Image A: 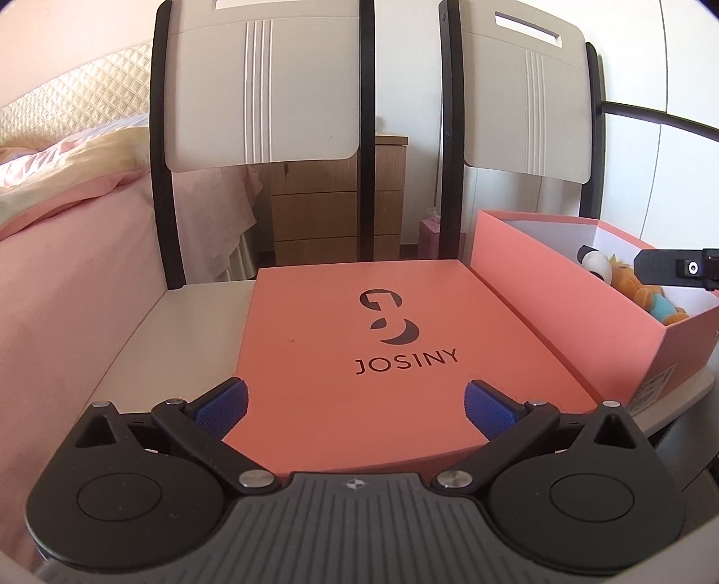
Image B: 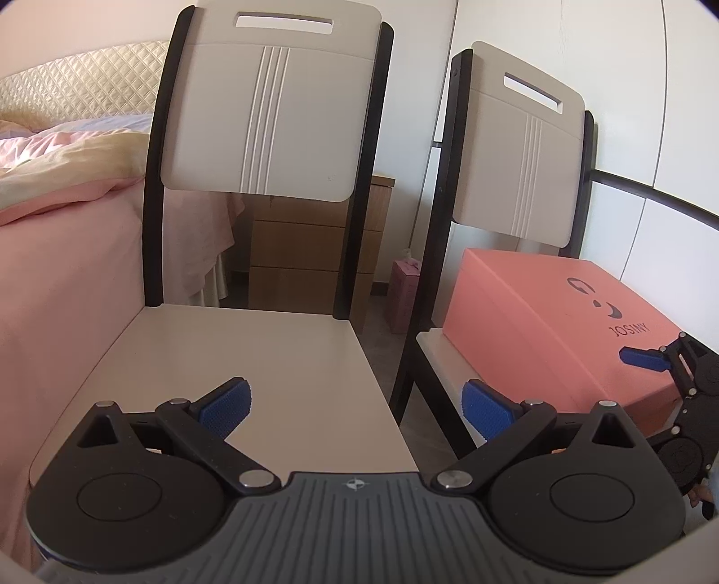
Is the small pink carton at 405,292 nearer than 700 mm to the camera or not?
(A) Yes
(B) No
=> B
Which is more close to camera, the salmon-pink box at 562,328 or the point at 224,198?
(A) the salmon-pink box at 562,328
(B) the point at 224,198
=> A
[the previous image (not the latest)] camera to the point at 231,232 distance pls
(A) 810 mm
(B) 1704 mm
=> A
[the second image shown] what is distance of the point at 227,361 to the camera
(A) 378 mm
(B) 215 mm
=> A
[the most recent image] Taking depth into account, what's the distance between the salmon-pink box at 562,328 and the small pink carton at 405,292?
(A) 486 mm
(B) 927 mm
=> B
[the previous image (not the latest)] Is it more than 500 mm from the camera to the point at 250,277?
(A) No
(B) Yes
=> B
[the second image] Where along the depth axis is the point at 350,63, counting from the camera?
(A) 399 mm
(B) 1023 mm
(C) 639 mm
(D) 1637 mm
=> A
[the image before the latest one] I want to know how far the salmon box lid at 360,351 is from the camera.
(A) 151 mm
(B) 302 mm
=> B
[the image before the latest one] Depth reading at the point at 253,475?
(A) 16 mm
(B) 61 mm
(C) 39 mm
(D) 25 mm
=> B
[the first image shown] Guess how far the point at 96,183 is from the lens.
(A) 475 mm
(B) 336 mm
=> B
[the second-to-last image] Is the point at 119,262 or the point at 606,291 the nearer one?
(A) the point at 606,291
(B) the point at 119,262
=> A
